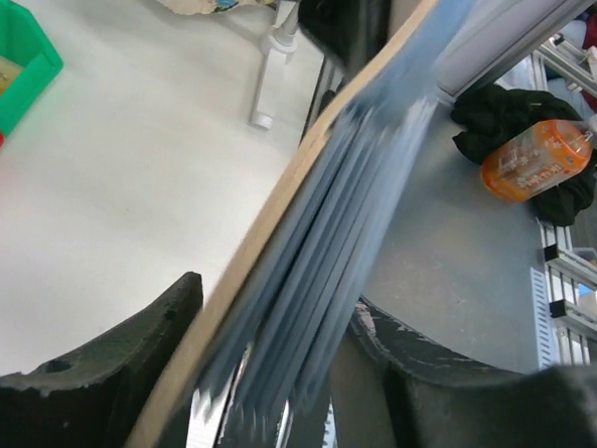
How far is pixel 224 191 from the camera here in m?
0.545

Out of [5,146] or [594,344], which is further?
[594,344]

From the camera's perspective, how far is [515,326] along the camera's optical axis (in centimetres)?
70.6

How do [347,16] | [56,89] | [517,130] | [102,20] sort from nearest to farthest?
1. [347,16]
2. [56,89]
3. [102,20]
4. [517,130]

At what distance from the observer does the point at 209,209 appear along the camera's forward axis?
0.524 metres

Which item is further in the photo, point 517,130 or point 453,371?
point 517,130

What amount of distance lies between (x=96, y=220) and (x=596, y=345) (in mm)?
836

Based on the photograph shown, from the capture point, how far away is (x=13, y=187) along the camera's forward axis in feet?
1.378

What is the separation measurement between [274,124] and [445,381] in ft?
1.980

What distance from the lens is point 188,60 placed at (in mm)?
606

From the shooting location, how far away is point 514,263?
2.541 ft

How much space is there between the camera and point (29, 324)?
0.380 m

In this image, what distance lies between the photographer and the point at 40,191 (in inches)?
17.00

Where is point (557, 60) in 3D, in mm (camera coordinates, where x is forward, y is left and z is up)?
(1269, -723, 459)

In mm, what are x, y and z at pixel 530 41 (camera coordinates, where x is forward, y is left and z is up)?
(798, -409, 323)

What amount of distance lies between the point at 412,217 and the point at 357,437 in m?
0.628

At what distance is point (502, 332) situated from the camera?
0.685 m

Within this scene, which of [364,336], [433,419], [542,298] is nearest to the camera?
[433,419]

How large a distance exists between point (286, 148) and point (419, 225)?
243 mm

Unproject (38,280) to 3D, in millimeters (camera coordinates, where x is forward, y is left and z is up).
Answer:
(398, 249, -54)

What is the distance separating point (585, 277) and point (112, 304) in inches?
32.63

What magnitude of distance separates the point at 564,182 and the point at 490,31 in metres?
0.317

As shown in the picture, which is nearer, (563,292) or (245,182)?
(245,182)
